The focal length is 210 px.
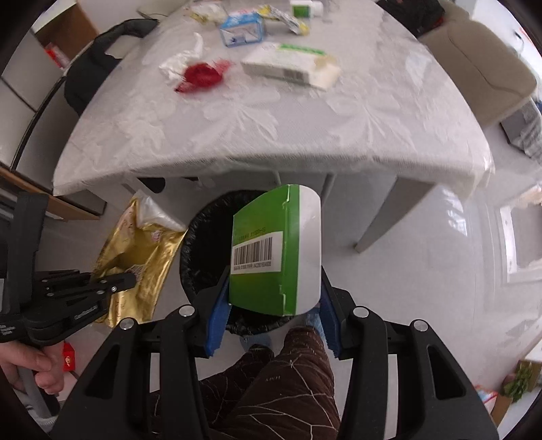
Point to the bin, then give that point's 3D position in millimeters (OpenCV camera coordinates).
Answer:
(200, 237), at (-165, 35, 436)

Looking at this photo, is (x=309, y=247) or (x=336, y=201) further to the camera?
(x=336, y=201)

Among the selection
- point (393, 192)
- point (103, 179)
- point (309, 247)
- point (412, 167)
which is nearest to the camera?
point (309, 247)

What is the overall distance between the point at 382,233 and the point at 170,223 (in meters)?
0.543

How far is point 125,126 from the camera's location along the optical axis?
0.231 meters

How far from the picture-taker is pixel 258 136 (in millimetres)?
188

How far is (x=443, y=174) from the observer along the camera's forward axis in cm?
16.8

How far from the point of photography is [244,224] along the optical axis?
105mm

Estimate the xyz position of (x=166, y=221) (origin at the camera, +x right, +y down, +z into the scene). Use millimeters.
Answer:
(-119, 1, 205)

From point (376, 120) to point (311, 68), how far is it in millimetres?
89

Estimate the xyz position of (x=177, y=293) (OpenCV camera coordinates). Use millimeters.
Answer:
(-477, 353, 894)

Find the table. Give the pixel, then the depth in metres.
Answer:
[305,128], 0.185 metres

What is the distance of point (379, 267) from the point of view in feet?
2.719

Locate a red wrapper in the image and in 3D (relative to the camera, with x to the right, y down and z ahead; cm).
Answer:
[201, 76], at (-9.4, -18.3, 20.6)

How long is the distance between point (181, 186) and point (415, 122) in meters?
1.092

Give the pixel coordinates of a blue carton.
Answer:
(242, 28)

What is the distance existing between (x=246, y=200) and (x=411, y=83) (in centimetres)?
36.3

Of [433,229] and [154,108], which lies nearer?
[154,108]

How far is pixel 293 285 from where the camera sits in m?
0.073

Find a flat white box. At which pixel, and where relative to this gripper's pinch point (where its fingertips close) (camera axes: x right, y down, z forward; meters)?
[288,64], offset (0.013, -0.214, 0.058)

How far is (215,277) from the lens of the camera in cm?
47.8

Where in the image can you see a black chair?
(98, 68)

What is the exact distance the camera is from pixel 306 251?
7.9 cm
